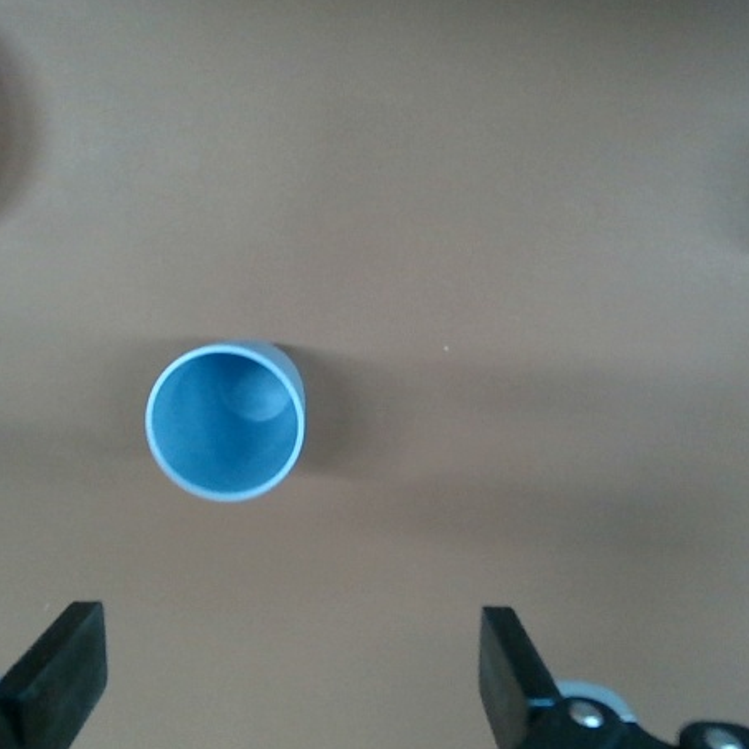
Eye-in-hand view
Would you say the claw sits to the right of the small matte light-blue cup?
yes

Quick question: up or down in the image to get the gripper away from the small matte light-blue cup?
down

